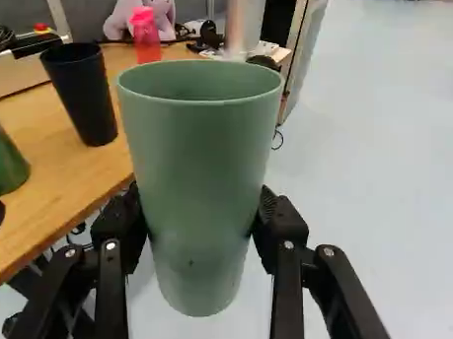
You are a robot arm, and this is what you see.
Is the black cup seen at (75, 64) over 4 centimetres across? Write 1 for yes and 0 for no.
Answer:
1
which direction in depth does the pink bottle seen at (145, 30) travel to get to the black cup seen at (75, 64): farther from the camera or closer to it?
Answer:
closer
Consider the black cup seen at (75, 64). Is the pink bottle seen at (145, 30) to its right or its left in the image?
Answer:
right
